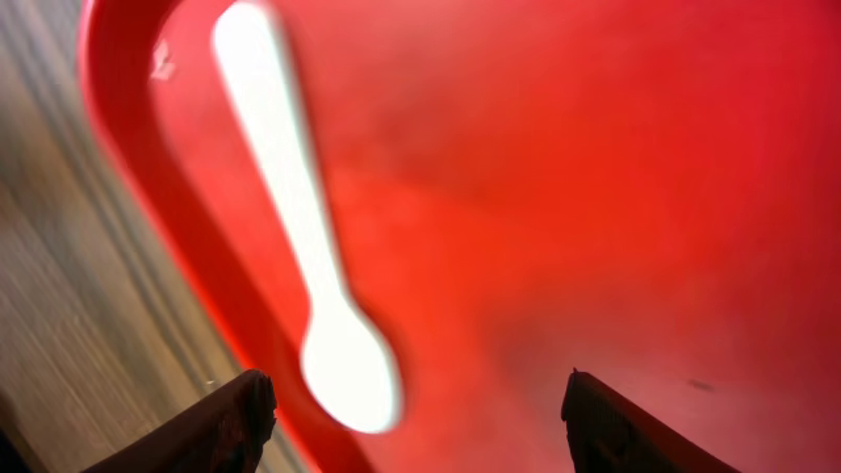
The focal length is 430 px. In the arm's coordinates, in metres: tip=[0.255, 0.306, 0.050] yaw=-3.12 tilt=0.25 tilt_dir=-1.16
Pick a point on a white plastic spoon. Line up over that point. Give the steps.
White plastic spoon: pixel (351, 376)
Where the gripper would land: (433, 299)
Offset right in the image ≈ -0.032 m
Offset up in the image ≈ -0.033 m
Image right, in the arm's axes = (cos(yaw), sin(yaw)) = (cos(-3.12), sin(-3.12)) = (-1.000, -0.022)
Image up, in the arm's axes = (-sin(yaw), cos(yaw)) = (0.022, -1.000)
Move = offset right × image right + offset up × image up = -0.032 × (-1.000, -0.022) + (-0.033) × (0.022, -1.000) = (0.031, 0.034) m
Goal = tip + move = (0.255, 0.306) + (0.031, 0.034) = (0.286, 0.340) m
Length of the move = √(0.031² + 0.034²) = 0.046 m
Lined up already (within 0.02 m)? 0.046 ≥ 0.02, so no
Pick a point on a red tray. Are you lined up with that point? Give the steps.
Red tray: pixel (580, 149)
Where the gripper would land: (433, 299)
Offset right in the image ≈ 0.047 m
Offset up in the image ≈ 0.053 m
Image right, in the arm's axes = (cos(yaw), sin(yaw)) = (cos(-3.12), sin(-3.12)) = (-1.000, -0.022)
Image up, in the arm's axes = (-sin(yaw), cos(yaw)) = (0.022, -1.000)
Move = offset right × image right + offset up × image up = 0.047 × (-1.000, -0.022) + 0.053 × (0.022, -1.000) = (-0.046, -0.054) m
Goal = tip + move = (0.255, 0.306) + (-0.046, -0.054) = (0.209, 0.252) m
Length of the move = √((-0.046)² + (-0.054)²) = 0.071 m
Lined up (within 0.02 m)? 0.071 ≥ 0.02, so no
